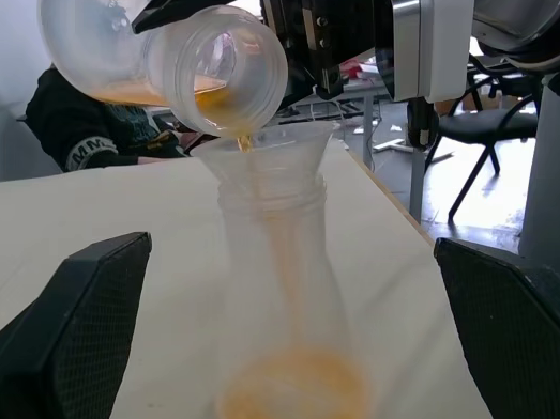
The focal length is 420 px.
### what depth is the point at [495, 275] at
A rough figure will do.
0.08 m.

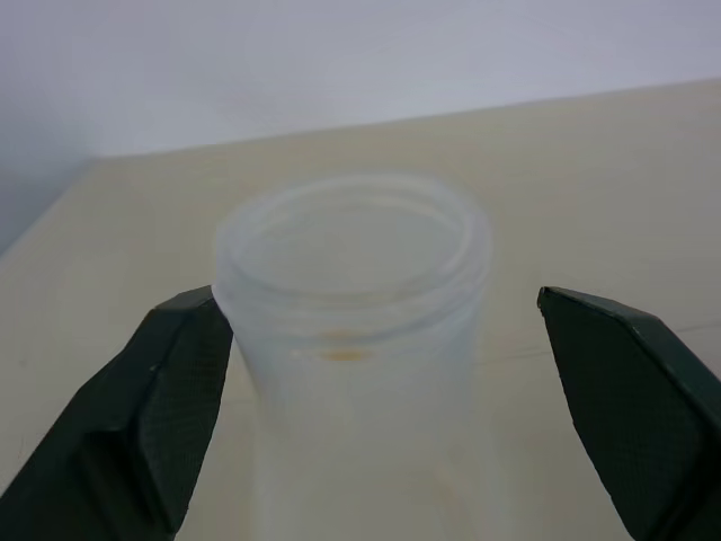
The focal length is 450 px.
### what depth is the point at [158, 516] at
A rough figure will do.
0.06 m.

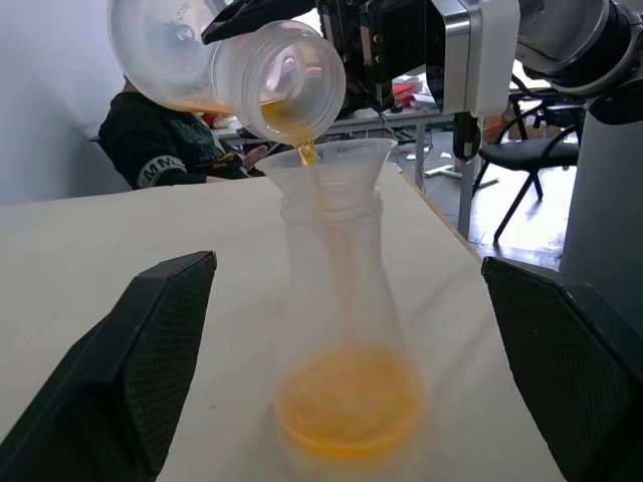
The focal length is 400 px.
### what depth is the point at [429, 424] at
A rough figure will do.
0.22 m.

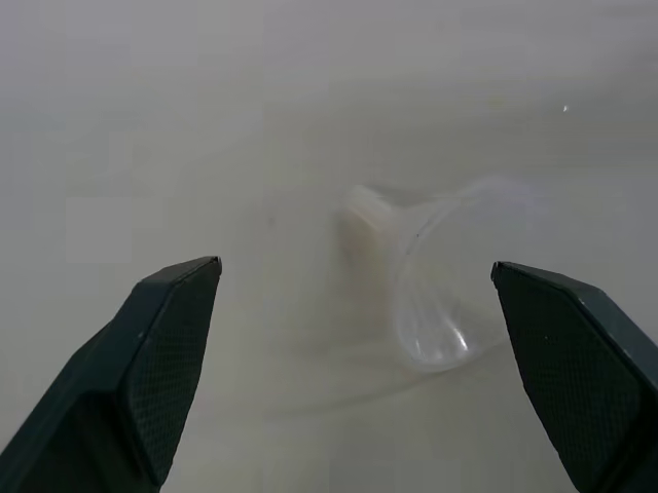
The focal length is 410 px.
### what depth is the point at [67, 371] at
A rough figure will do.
0.06 m.

